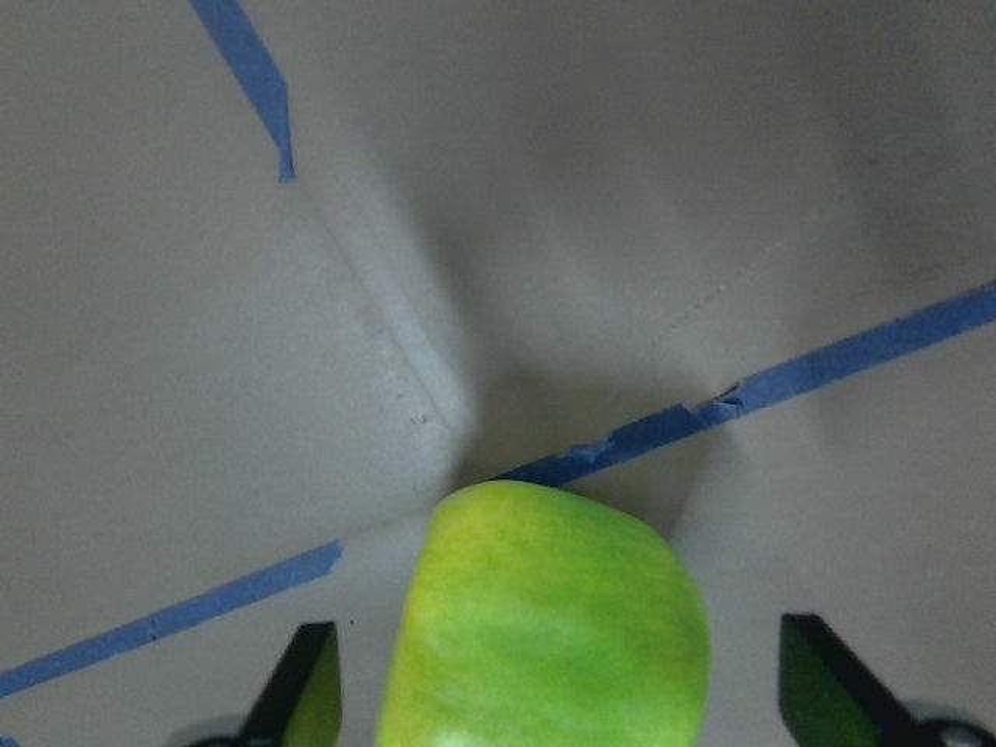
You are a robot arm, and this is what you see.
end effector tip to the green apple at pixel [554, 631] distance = 14mm
